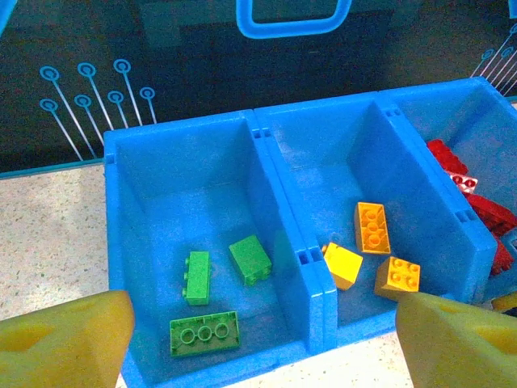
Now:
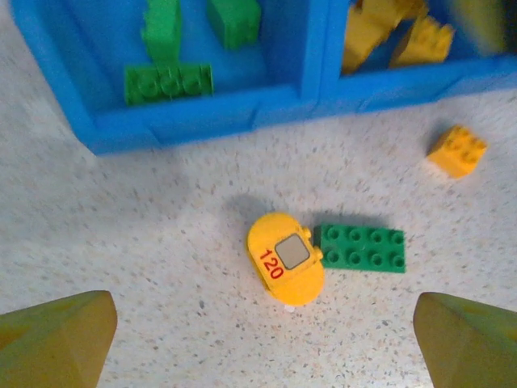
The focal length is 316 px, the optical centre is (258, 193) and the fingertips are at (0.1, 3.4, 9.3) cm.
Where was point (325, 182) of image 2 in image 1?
out of view
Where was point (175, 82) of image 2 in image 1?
[208, 328]
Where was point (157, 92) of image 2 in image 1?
[194, 339]
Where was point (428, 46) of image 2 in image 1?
[403, 281]
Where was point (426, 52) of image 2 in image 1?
[403, 286]
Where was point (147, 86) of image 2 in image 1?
[186, 334]
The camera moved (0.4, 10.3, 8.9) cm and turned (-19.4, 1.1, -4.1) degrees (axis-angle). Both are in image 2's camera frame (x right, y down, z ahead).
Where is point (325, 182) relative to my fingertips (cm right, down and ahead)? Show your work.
In image 1: out of view, so can't triangulate
Estimated depth ≈ 25.5 cm
Right of the camera = (x - centre x) · depth / focal length = (325 - 258) · 25.5 / 316 = 5.4 cm
Down from the camera = (y - centre y) · depth / focal length = (182 - 193) · 25.5 / 316 = -0.9 cm
From the fingertips = (right, down, depth) - fingertips = (5.4, -0.9, 25.5) - (0.1, 3.4, 9.3) = (5.3, -4.3, 16.2) cm
If I closed now, would that point be between the fingertips? no
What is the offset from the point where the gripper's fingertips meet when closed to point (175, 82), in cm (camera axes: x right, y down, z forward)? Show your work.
In image 1: (208, 328)
Lens distortion: small
Corrected for the turn = (208, 328) rotated by (19.4, -1.1, 4.1) degrees = (201, 210)
Parallax in y = 210 - 82 = 128 px
Pixels from centre = 210 - 193 = 17 px
Depth = (focal length · move down - pixels from centre · move ahead) / parallax = (316 · 10.3 - 17 · 8.9) / 128 = (3254.8 - 151.3) / 128 = 3103.5 / 128 = 24.2 cm
Right of the camera = (x - centre x) · depth / focal length = (175 - 258) · 24.2 / 316 = -6.4 cm
Down from the camera = (y - centre y) · depth / focal length = (82 - 193) · 24.2 / 316 = -8.5 cm
From the fingertips = (right, down, depth) - fingertips = (-6.4, -8.5, 24.2) - (0.1, 3.4, 9.3) = (-6.5, -11.9, 14.9) cm
If I closed now, would that point be between the fingertips? no
